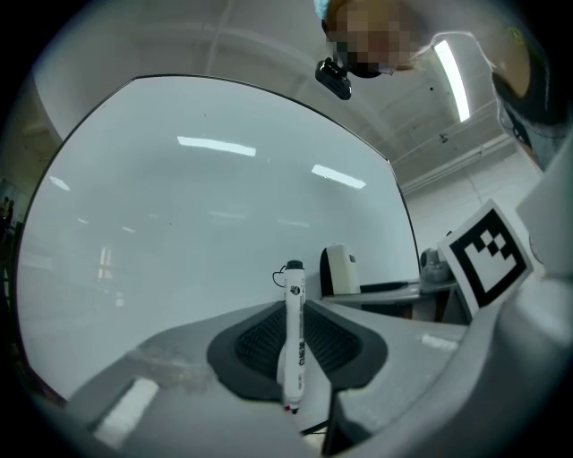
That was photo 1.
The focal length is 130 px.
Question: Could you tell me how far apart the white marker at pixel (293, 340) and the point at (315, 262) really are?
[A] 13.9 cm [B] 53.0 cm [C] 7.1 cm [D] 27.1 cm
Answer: [A]

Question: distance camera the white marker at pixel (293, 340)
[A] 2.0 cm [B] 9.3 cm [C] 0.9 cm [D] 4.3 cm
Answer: [B]

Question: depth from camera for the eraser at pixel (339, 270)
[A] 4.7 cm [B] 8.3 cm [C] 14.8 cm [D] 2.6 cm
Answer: [C]

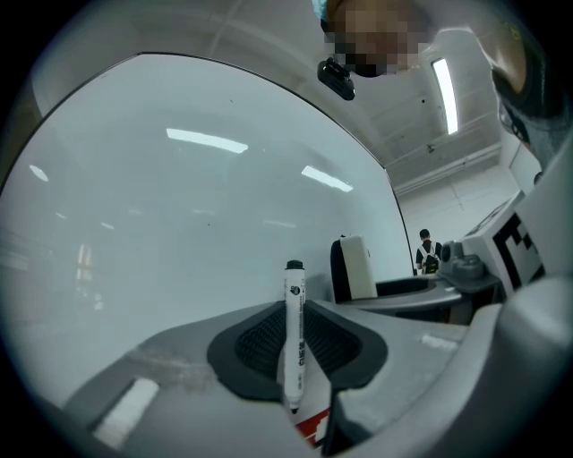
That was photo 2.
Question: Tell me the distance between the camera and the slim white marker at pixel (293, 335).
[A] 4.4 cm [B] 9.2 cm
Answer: [B]

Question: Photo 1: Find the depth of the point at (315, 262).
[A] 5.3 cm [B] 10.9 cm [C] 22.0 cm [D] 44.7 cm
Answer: [C]

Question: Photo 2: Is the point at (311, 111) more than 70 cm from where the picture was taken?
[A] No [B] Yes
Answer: [A]

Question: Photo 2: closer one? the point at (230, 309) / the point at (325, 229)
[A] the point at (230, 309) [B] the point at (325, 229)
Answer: [A]

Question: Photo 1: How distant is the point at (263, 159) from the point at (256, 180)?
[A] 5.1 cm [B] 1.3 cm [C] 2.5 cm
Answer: [A]

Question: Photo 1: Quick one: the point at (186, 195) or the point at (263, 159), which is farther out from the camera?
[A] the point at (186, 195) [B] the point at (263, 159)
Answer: [B]

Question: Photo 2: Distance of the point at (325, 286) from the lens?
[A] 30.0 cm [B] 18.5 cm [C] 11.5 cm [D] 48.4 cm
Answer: [B]

